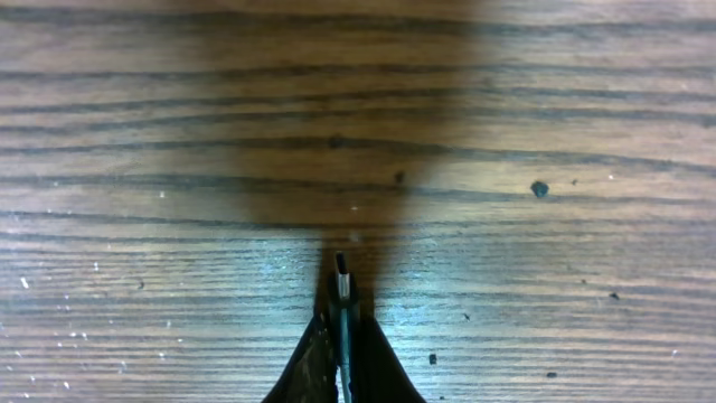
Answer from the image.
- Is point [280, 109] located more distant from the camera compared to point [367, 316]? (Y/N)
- N
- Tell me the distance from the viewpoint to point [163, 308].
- ~9.5 centimetres
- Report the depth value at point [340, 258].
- ~8.6 centimetres
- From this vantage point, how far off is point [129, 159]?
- ~7.3 centimetres
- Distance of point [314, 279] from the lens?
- ~9.0 centimetres
